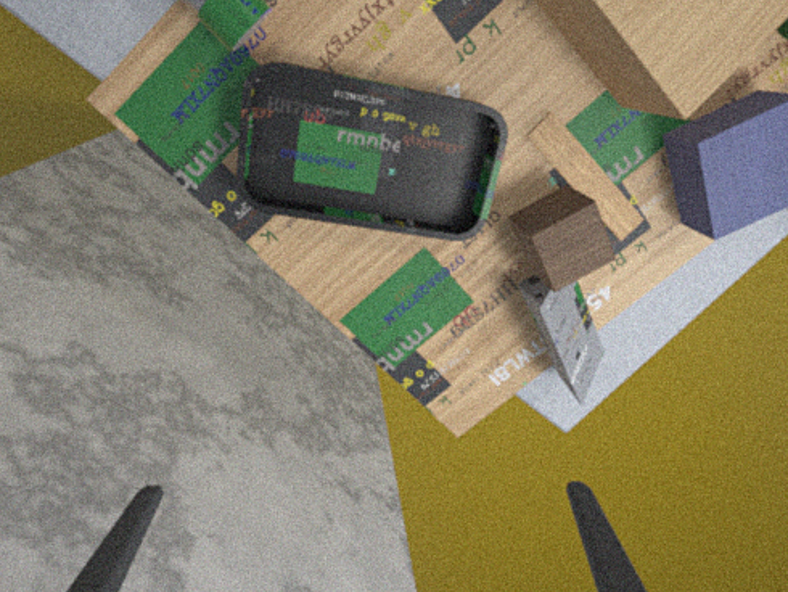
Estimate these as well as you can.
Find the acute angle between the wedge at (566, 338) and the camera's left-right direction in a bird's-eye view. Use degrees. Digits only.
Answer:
63
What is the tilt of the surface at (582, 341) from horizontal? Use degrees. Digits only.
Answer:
48
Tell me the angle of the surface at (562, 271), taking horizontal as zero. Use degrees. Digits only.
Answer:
0
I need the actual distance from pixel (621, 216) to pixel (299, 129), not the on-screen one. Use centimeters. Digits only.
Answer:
23.6
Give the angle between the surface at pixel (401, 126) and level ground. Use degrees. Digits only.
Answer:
0
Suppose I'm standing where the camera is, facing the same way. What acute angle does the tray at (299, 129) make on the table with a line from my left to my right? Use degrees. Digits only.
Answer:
11
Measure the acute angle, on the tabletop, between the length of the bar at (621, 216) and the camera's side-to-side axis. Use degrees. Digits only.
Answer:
43
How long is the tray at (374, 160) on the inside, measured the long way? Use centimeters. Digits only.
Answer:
15.1
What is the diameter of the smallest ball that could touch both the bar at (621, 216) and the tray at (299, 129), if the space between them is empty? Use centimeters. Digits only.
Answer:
2.1
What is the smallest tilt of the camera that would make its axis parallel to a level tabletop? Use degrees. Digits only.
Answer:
65
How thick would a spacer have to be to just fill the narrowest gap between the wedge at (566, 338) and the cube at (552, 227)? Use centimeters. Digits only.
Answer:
0.6
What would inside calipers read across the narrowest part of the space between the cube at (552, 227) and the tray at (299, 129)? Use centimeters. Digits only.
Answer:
2.3
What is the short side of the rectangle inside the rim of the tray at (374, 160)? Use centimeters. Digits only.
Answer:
7.8
